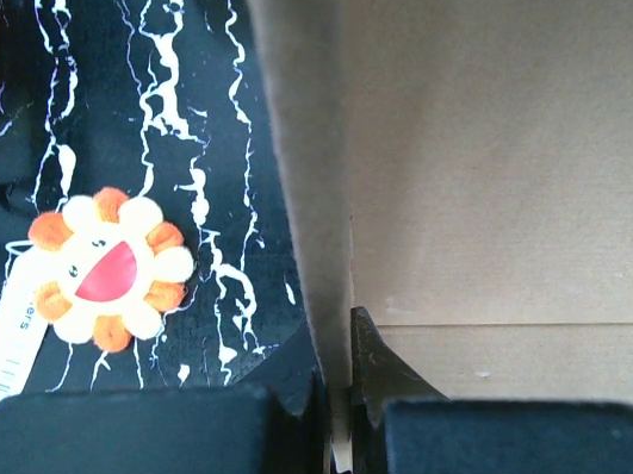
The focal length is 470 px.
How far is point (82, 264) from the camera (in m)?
0.197
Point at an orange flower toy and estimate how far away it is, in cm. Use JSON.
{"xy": [123, 263], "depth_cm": 20.0}
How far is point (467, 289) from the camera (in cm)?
19.8
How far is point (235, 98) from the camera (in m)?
0.236
